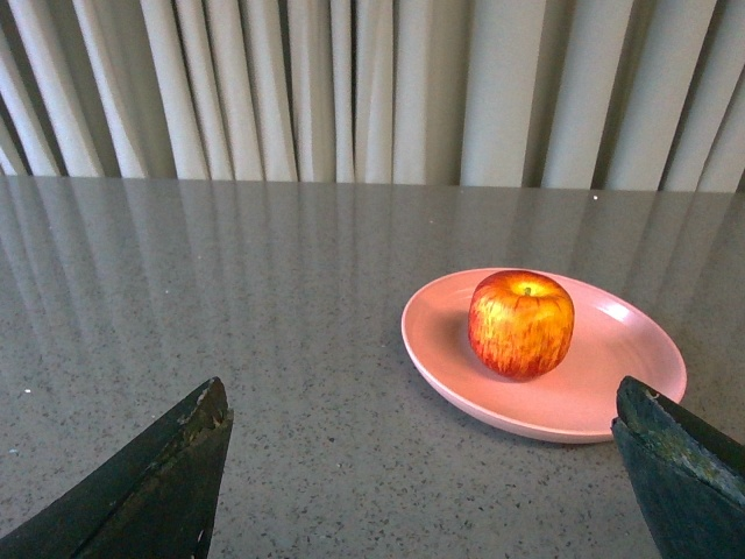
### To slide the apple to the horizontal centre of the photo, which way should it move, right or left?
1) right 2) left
2)

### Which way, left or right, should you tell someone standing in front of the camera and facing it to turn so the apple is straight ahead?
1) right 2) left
2)

